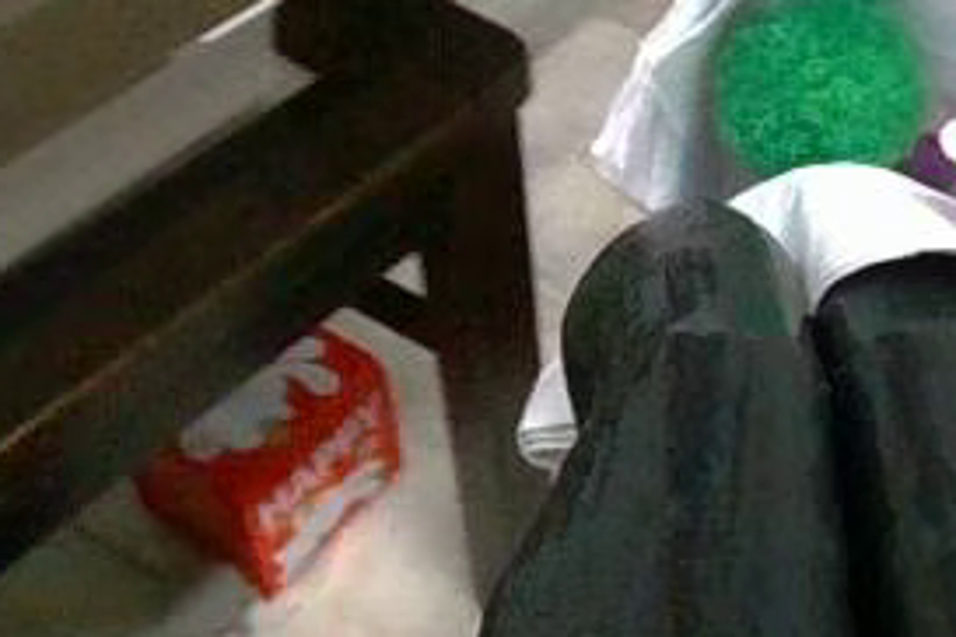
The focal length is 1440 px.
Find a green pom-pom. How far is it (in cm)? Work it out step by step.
Position in the image: (817, 78)
Endpoints: (709, 89), (918, 70)
Apparent size = sqrt((918 - 709)^2 + (89 - 70)^2) = 210 px
Actual size ≈ 1.8 cm
Distance from the camera = focal length * actual size / apparent size = 1440 * 1.8 / 210 = 12.3 cm
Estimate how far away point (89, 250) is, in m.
0.481
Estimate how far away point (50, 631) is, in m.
0.848
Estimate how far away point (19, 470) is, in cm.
44.4
